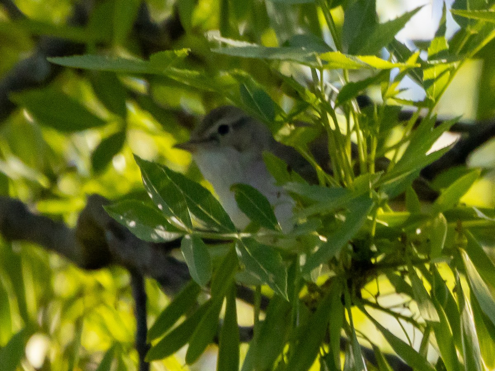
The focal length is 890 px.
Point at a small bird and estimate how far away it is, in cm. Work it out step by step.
Position in the image: (244, 160)
Opposite edges: (191, 137), (430, 196)
Size in pixels = √((430 - 191)² + (196 - 137)²) = 246 px
Real size ≈ 9.5 cm
Distance from the camera = focal length · real size / size in pixels = 890 · 9.5 / 246 = 34.4 cm
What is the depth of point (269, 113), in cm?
21.5
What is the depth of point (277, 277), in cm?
19.8
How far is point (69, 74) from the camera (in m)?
0.369
